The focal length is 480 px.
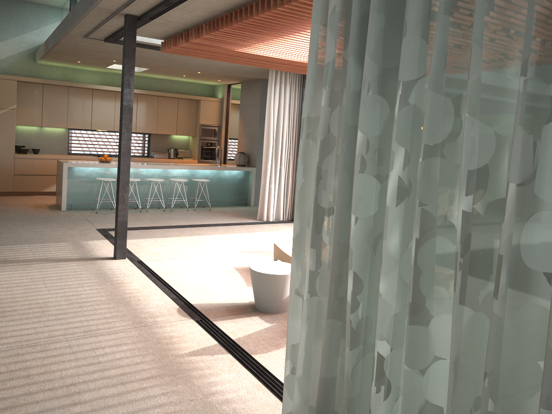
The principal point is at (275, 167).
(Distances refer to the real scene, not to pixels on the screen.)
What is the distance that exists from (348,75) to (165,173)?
8564 mm

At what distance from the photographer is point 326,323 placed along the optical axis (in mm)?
2026

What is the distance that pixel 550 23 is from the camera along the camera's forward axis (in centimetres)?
130

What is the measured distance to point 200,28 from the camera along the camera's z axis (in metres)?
5.76

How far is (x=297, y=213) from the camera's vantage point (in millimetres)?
2219

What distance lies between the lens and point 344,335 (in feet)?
6.54

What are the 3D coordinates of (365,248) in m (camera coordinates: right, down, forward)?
(0.34, 0.32, 1.84)

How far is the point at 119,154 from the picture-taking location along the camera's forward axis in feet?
18.9

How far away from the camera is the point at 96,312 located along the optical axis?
4.11m

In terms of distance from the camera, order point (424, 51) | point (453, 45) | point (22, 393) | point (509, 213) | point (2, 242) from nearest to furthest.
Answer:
point (509, 213)
point (453, 45)
point (424, 51)
point (22, 393)
point (2, 242)

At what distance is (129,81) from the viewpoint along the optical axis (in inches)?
224

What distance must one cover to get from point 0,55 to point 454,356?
11562mm

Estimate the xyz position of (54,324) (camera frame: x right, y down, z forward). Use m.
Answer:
(-1.77, 1.26, 3.80)

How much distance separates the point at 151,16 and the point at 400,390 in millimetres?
4916

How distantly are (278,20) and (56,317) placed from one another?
339 centimetres

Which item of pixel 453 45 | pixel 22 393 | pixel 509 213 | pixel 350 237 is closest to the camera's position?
pixel 509 213

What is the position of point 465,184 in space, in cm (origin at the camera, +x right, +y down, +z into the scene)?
(58, 5, 146)

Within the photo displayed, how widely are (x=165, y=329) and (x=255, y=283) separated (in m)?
0.92

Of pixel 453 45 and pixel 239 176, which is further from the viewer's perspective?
pixel 239 176

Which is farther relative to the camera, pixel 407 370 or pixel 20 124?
pixel 20 124

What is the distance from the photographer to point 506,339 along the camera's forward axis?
136cm

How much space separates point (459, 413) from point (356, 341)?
1.54 feet
